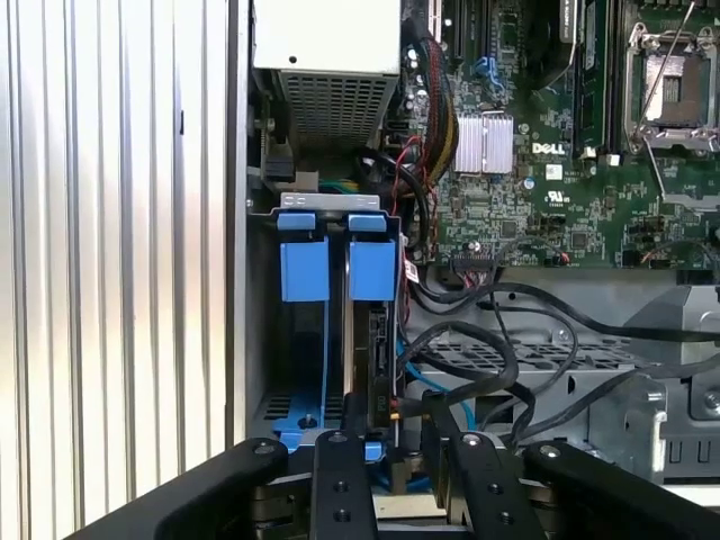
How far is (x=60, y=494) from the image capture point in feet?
1.09

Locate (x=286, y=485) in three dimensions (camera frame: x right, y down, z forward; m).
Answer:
(-0.017, 0.048, 0.102)

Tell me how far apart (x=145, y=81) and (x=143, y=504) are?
0.33 m

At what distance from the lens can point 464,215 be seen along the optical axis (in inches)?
13.42

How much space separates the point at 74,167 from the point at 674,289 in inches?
16.82

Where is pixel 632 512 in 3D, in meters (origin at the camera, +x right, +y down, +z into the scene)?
(0.052, 0.045, 0.084)

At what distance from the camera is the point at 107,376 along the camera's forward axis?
0.33m

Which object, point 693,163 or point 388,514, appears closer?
point 388,514

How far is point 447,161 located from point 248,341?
0.551 ft

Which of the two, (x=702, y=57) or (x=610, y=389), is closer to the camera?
(x=610, y=389)

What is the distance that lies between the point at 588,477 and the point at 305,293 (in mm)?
130

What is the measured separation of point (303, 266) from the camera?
197 millimetres

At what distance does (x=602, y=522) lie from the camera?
0.09 m

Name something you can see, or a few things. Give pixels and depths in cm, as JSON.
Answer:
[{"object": "disk", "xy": [372, 349], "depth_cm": 20.6}]

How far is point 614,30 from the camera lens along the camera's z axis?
33.9cm

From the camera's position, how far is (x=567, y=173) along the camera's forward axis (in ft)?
1.14

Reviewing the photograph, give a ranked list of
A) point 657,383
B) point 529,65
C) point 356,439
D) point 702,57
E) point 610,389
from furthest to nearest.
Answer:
point 702,57 > point 529,65 > point 610,389 > point 657,383 > point 356,439

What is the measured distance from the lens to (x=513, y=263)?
13.65 inches
